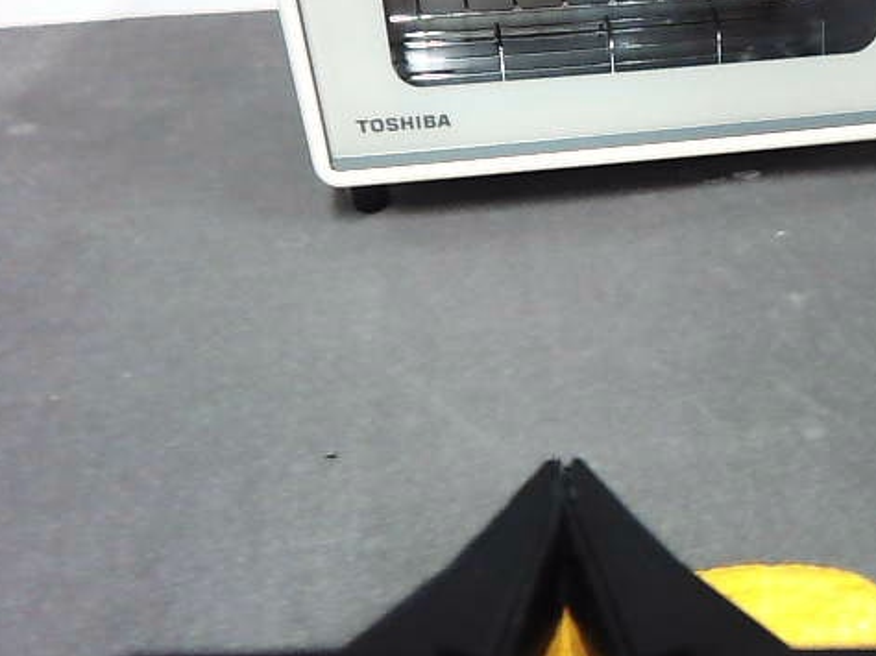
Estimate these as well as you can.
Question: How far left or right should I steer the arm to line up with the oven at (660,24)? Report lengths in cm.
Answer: Right: 4.3 cm.

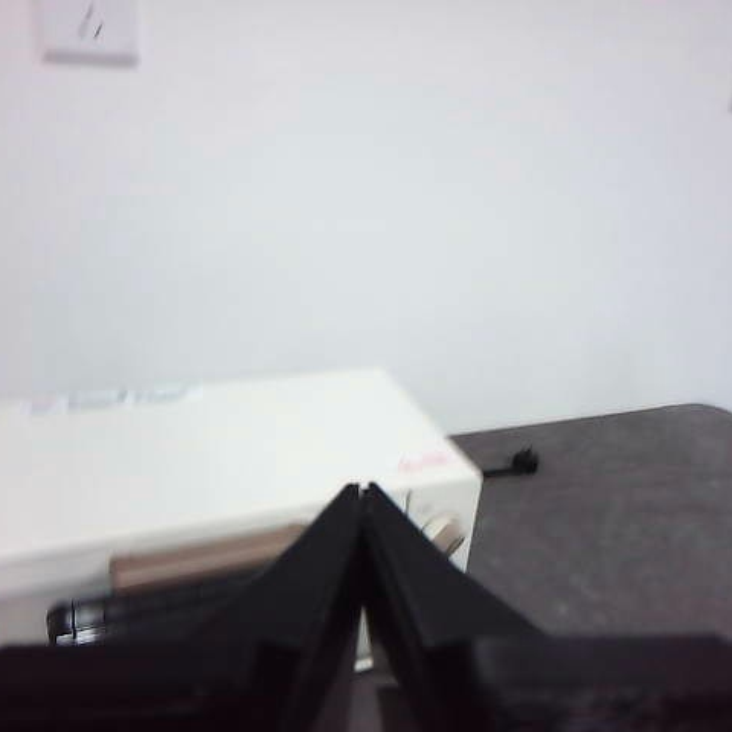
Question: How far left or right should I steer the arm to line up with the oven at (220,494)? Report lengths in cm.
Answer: Left: 10.0 cm.

